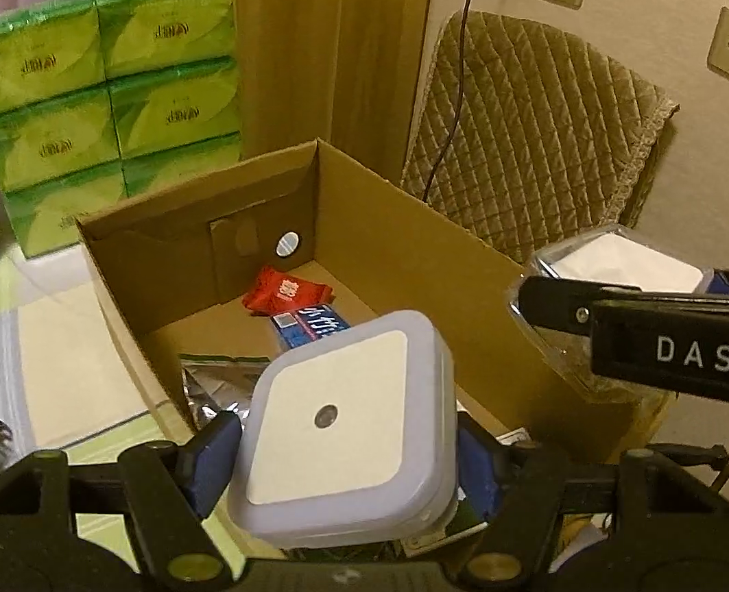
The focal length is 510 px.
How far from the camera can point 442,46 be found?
78.4 cm

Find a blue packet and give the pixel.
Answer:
(313, 326)

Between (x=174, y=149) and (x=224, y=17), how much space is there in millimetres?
144

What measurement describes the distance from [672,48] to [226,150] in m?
0.594

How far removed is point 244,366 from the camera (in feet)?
1.166

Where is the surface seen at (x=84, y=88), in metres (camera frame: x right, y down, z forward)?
(-0.257, -0.193, 0.393)

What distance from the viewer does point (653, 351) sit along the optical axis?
0.116 meters

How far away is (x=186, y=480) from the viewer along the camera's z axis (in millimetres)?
100

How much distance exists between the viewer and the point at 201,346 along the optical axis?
0.404 meters

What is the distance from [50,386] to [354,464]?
34.8cm

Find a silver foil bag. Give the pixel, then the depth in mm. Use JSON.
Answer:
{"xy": [213, 381], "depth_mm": 328}

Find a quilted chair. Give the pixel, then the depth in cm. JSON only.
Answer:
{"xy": [542, 120], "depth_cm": 69.5}

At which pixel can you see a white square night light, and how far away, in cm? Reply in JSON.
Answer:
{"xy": [337, 429], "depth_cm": 12.6}

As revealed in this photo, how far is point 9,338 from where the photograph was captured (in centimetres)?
38.0

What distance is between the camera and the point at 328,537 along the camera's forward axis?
0.110 meters

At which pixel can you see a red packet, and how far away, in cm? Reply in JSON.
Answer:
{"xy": [285, 292], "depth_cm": 42.5}

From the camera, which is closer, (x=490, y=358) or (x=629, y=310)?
(x=629, y=310)

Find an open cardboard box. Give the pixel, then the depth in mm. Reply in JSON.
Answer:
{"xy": [405, 223], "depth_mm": 373}

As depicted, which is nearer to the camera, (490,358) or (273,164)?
(490,358)

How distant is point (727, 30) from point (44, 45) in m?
0.765

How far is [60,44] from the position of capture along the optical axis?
35.4cm

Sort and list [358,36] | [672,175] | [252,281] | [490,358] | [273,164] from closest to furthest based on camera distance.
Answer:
1. [490,358]
2. [273,164]
3. [252,281]
4. [672,175]
5. [358,36]

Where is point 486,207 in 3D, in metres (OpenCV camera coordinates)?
(0.202, -0.146, 0.820)
